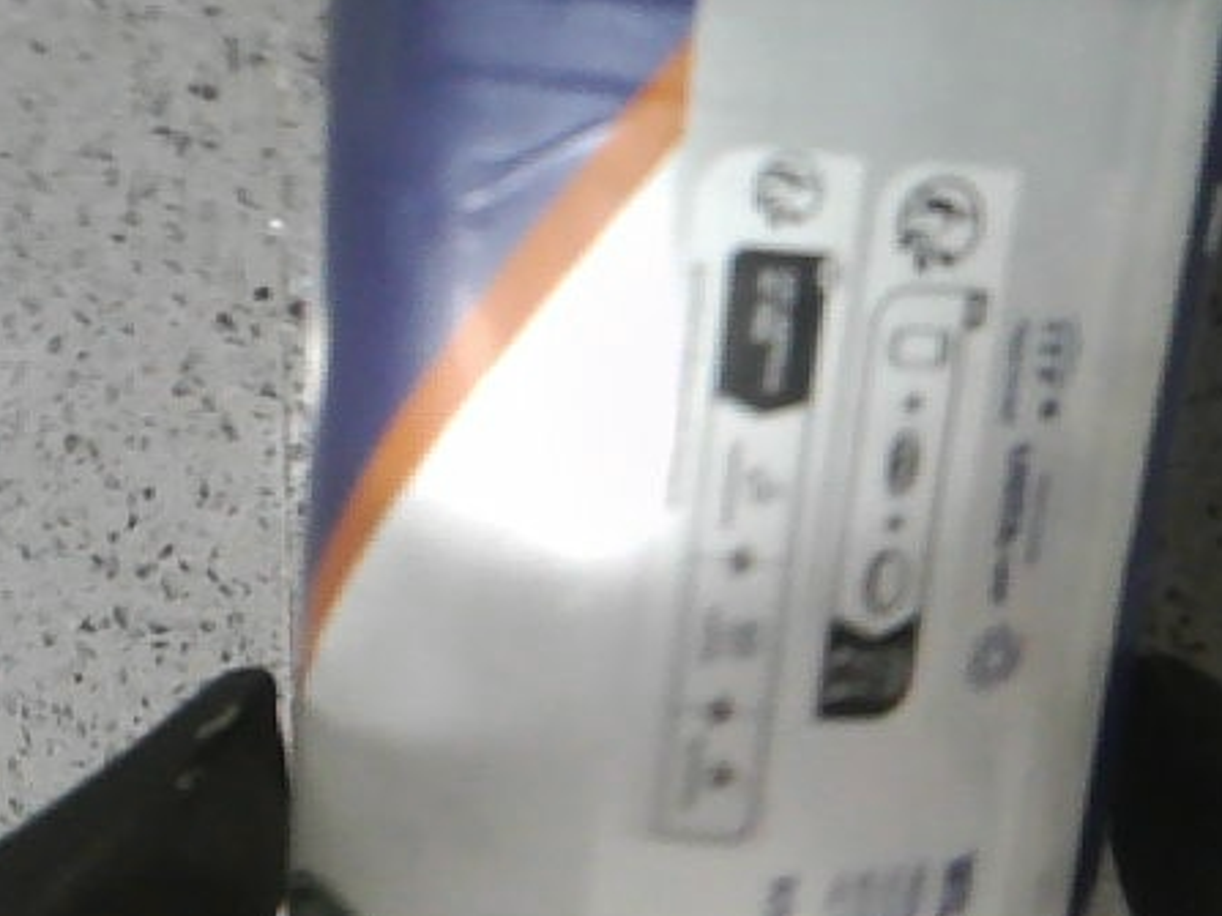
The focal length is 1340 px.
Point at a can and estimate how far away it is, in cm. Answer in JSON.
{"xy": [777, 198], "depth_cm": 7.6}
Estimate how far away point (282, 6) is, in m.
0.165
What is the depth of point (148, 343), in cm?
17.8
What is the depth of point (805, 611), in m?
0.081
